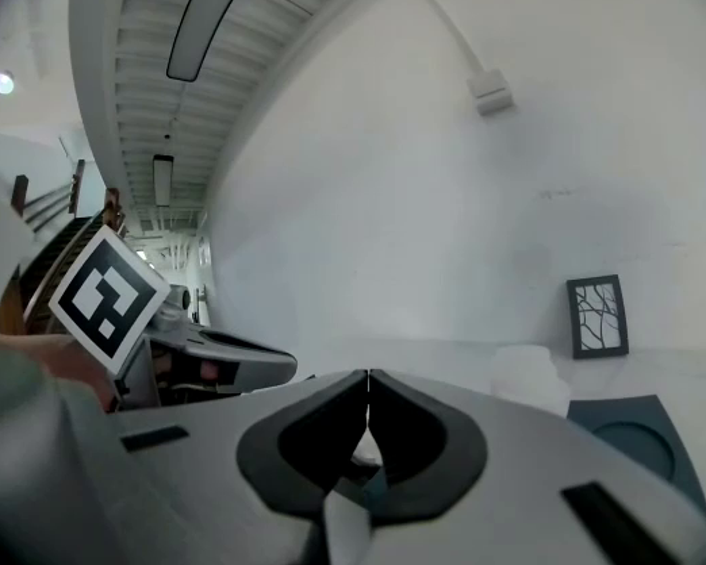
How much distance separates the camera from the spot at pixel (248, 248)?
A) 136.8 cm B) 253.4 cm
A
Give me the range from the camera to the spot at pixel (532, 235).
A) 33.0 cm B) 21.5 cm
A
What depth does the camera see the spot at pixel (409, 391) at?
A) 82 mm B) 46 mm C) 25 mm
A
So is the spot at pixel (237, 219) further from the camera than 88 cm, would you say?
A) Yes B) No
A
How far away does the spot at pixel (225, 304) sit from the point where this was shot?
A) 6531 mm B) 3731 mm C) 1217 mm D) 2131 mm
D
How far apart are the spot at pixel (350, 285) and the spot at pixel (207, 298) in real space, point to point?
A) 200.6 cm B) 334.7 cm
B
